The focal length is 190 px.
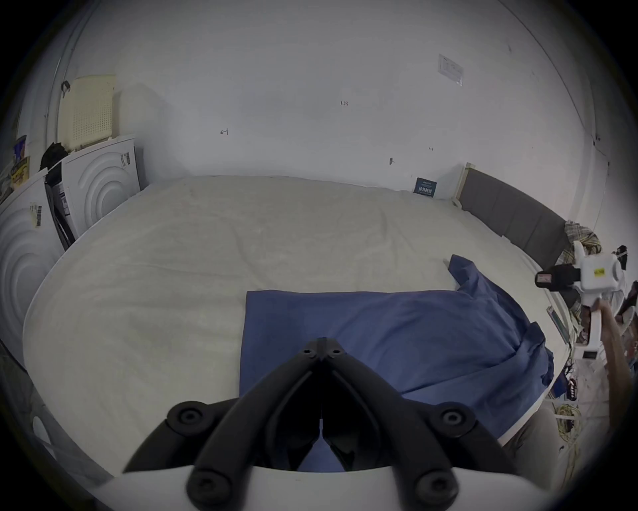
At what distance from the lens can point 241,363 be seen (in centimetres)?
19.4

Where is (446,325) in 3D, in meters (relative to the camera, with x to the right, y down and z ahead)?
(0.214, 0.117, 0.260)

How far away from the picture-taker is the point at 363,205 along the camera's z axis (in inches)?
27.65

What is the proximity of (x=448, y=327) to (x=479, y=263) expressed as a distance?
0.391 m

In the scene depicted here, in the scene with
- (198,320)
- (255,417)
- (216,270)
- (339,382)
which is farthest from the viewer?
(216,270)

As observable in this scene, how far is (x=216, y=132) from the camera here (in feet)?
2.646

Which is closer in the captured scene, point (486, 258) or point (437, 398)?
point (437, 398)

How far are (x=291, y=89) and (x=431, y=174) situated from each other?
1004 millimetres

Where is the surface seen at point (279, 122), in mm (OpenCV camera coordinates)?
(-211, -707, 832)

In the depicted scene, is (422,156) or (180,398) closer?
(180,398)

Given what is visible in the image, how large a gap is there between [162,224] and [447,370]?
2.342 ft

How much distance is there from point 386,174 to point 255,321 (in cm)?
111.7

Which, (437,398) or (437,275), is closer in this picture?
(437,398)

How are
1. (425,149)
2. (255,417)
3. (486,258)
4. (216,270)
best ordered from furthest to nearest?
(425,149) > (486,258) > (216,270) > (255,417)

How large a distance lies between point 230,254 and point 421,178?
1.222 metres

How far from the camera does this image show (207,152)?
865mm

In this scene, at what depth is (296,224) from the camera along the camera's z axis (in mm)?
498

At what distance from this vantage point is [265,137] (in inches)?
34.19

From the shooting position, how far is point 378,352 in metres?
0.218

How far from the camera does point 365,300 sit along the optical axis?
29.1cm

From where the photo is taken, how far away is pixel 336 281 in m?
0.344

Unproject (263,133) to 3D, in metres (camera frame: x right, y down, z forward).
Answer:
(-0.300, -0.658, 0.856)

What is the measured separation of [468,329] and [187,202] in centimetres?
85.2
